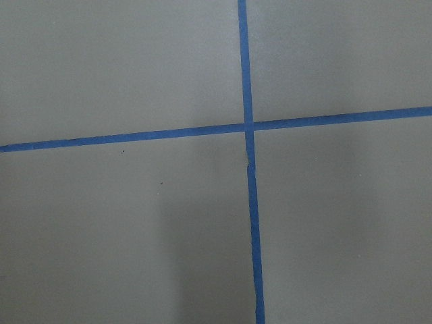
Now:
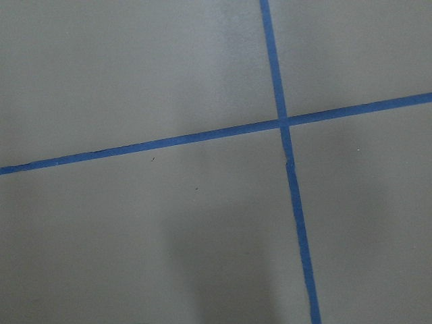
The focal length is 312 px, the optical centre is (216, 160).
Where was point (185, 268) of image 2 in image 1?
[143, 258]
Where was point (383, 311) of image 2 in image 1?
[324, 315]
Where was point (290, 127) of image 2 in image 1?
[255, 131]
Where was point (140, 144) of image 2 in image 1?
[112, 135]
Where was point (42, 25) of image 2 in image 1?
[32, 14]
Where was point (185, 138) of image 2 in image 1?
[155, 133]
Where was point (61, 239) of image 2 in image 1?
[29, 220]
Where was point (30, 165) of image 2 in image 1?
[7, 146]
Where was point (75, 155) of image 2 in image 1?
[50, 141]
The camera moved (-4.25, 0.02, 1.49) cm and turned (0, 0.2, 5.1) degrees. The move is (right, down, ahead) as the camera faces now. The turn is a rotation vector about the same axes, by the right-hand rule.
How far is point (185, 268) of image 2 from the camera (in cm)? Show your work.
Same point in image 1: (143, 258)
Lens distortion: small
Corrected for the turn = (143, 258) rotated by (0, -0.2, -5.1) degrees = (151, 264)
Disparity in x = 151 - 185 = -34 px
Pixels from centre = 151 - 216 = -65 px
Depth = (focal length · move right - pixels from centre · move ahead) / disparity = (312 · (-4.25) - (-65) · 1.49) / (-34) = (-1326 - (-96.85)) / (-34) = -1229.15 / (-34) = 36.2 cm
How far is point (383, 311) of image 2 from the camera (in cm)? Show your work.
Same point in image 1: (324, 315)
Lens distortion: small
Corrected for the turn = (324, 315) rotated by (0, -0.2, -5.1) degrees = (336, 305)
Disparity in x = 336 - 383 = -47 px
Pixels from centre = 336 - 216 = 120 px
Depth = (focal length · move right - pixels from centre · move ahead) / disparity = (312 · (-4.25) - 120 · 1.49) / (-47) = (-1326 - 178.8) / (-47) = -1504.8 / (-47) = 32.0 cm
